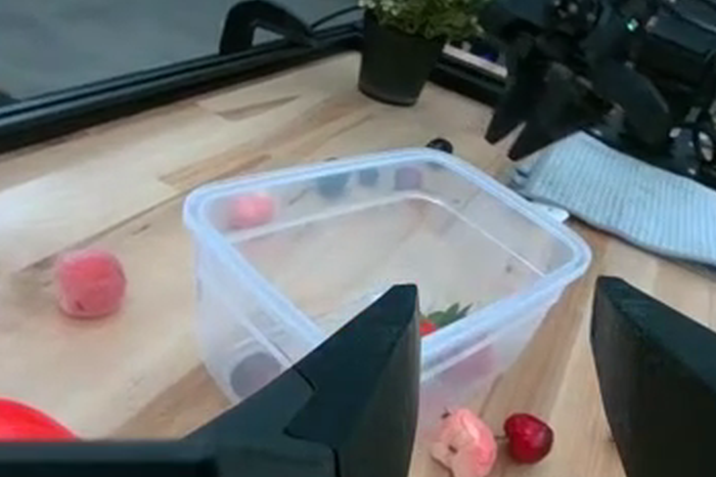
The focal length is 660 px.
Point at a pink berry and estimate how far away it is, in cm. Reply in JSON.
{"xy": [88, 269], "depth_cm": 30.1}
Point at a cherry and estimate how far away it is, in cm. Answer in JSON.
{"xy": [528, 435], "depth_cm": 30.2}
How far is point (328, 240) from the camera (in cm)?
34.2
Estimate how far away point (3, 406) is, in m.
0.203
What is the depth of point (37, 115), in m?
0.413
